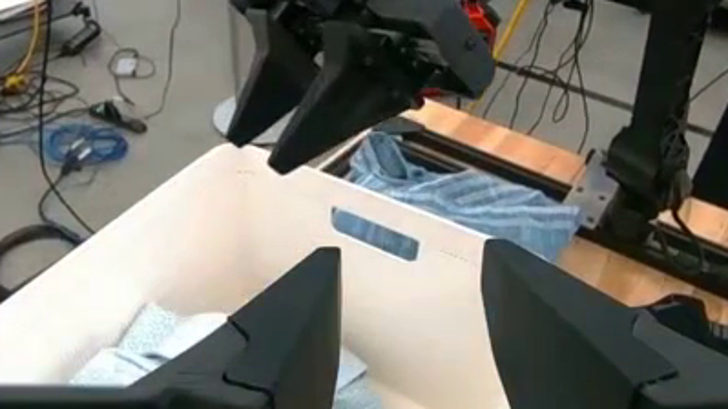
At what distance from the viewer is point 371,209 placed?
47.9 centimetres

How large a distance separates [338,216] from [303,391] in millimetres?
436

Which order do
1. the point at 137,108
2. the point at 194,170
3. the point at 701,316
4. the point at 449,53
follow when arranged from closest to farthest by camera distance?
the point at 449,53 < the point at 194,170 < the point at 701,316 < the point at 137,108

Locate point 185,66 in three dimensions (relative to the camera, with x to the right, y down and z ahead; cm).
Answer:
(-84.6, -65.2, 274.8)

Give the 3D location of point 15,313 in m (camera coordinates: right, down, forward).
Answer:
(-0.215, 0.067, 0.363)

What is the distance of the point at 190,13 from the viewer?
3201mm

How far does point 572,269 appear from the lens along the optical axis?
73.0 cm

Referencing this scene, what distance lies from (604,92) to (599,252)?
2201 millimetres

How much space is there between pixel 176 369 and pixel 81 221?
204.8 centimetres

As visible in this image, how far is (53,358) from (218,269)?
0.170 metres

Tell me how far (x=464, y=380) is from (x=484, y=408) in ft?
0.096

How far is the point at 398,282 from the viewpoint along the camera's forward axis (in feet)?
1.650

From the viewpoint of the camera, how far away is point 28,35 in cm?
274.1

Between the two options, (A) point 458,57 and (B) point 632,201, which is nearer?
(A) point 458,57

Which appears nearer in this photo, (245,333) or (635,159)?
(245,333)

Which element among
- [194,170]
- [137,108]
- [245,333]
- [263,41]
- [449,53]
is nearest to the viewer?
[245,333]

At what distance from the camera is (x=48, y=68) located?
2.659 meters

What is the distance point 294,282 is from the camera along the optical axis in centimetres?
8.8

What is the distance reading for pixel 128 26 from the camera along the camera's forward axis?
3.032 m

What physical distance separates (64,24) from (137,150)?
1.139 meters

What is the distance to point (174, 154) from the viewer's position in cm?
221.9

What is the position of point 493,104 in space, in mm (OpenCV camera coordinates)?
(561, -434, 2560)

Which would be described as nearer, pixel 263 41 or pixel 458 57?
pixel 458 57
